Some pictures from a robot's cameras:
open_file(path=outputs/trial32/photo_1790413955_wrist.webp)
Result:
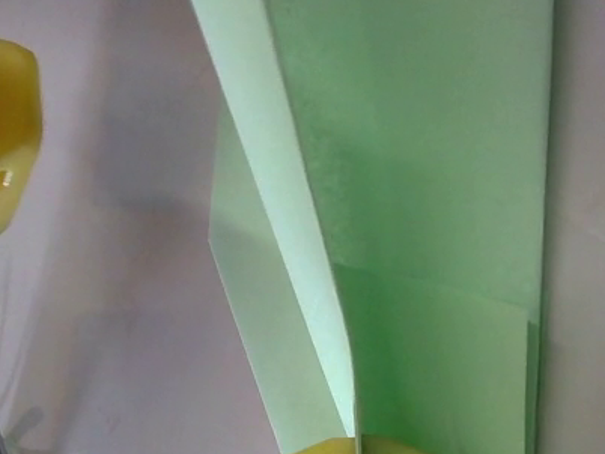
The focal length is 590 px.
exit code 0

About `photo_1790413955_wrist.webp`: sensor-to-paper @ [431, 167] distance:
0.084 m
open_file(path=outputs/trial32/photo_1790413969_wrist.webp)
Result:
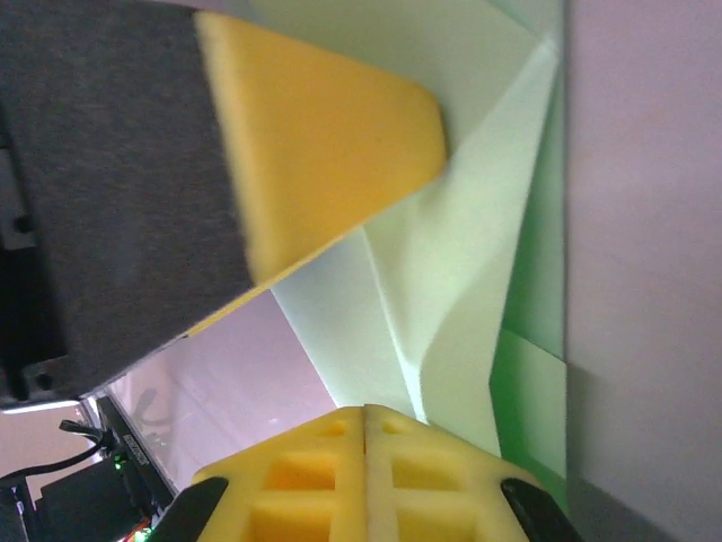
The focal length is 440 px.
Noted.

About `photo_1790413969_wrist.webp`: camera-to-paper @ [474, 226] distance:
0.079 m
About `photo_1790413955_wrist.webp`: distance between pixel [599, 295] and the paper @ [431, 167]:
0.028 m
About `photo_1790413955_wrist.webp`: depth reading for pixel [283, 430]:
0.124 m
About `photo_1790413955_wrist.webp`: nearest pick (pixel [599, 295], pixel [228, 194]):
pixel [599, 295]
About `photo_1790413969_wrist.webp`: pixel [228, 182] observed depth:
0.057 m
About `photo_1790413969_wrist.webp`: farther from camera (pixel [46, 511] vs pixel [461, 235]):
pixel [46, 511]
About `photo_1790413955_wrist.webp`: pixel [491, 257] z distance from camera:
0.078 m
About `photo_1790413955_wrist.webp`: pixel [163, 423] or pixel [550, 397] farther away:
pixel [163, 423]
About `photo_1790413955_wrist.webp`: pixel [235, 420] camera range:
0.140 m
